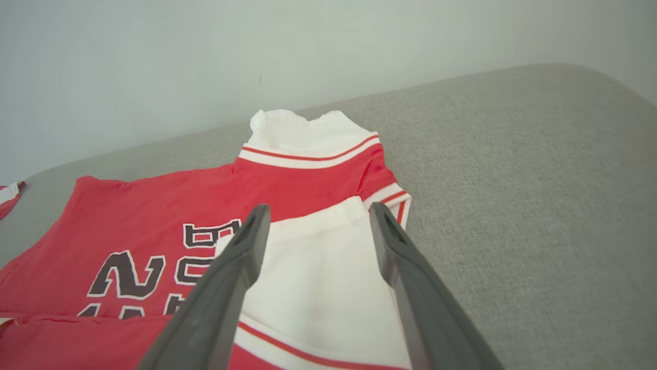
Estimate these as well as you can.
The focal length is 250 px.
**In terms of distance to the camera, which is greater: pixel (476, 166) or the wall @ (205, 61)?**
the wall @ (205, 61)

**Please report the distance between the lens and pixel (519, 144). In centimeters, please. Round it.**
~24 centimeters

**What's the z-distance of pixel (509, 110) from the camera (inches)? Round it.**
~11 inches

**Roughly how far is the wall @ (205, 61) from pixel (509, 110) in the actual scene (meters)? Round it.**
~0.50 meters

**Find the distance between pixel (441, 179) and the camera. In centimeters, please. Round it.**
~23 centimeters

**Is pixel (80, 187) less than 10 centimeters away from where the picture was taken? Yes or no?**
no

